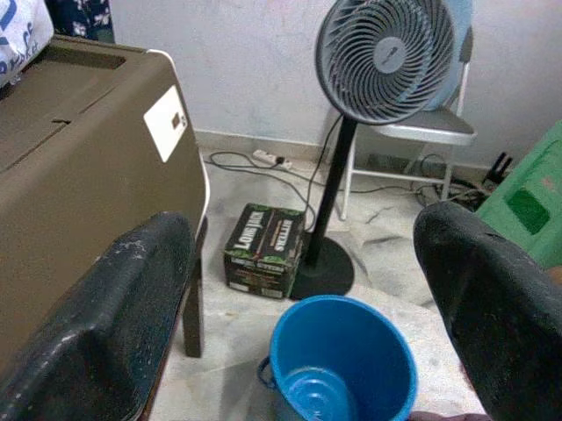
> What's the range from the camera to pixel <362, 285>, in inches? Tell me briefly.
Measured from the camera, pixel <362, 285> is 43.4 inches away.
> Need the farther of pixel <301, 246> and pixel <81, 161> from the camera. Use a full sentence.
Of pixel <301, 246> and pixel <81, 161>, the camera is farther from pixel <301, 246>.
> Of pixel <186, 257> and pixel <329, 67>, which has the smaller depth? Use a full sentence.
Weighing pixel <186, 257> against pixel <329, 67> for camera distance, the nearer is pixel <186, 257>.
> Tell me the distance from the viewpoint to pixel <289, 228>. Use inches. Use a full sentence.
From the look of it, pixel <289, 228> is 40.1 inches from the camera.
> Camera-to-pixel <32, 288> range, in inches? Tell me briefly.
Measured from the camera, pixel <32, 288> is 7.7 inches away.
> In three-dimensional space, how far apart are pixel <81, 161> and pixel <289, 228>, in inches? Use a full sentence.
Pixel <289, 228> lies at a distance from pixel <81, 161> of about 31.5 inches.
